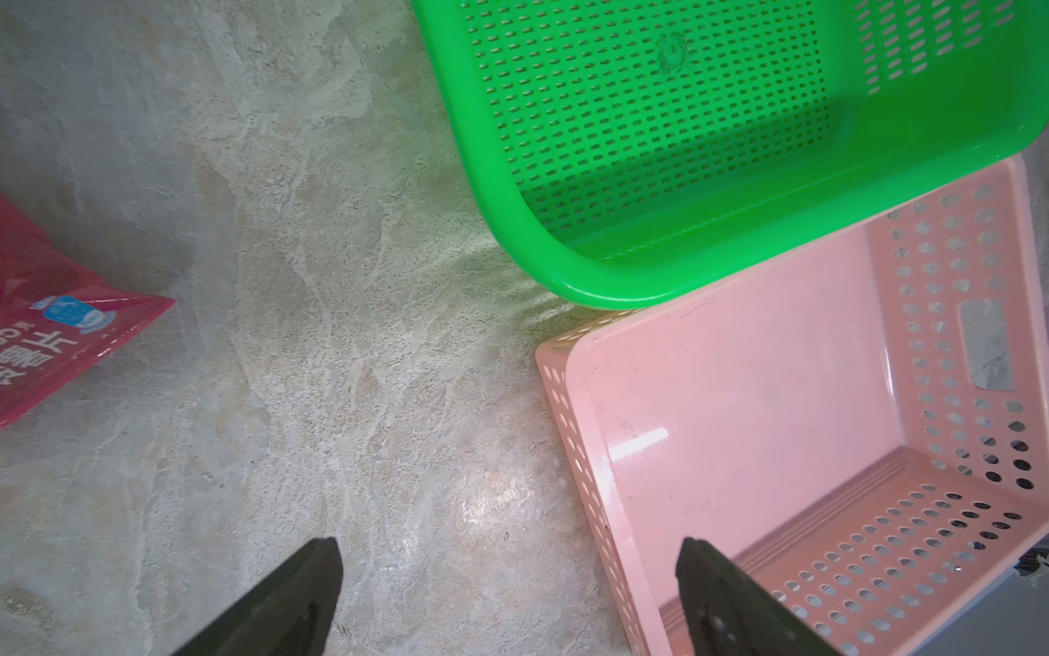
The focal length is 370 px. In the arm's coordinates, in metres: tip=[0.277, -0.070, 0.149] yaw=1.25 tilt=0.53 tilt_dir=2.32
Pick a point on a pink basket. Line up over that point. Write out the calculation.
Pink basket: pixel (803, 415)
Going straight down, the gripper lands at: (452, 425)
Error right in the image ~ 0.284 m
Error up in the image ~ -0.010 m (measured parallel to the ground, though from here the point appears above the landing spot)
Image right, in the arm's axes = (cos(yaw), sin(yaw)) = (cos(1.25), sin(1.25)) = (0.315, 0.949)
Image up, in the arm's axes = (-sin(yaw), cos(yaw)) = (-0.949, 0.315)
Move = error right * image right + error up * image up = 0.284 * (0.315, 0.949) + (-0.010) * (-0.949, 0.315) = (0.099, 0.266) m
Goal = tip + move = (0.277, -0.070) + (0.099, 0.266) = (0.376, 0.196) m
Distance to move = sqrt(0.099**2 + 0.266**2) = 0.284 m
Lined up already (within 0.02 m)? 0.284 >= 0.02, so no
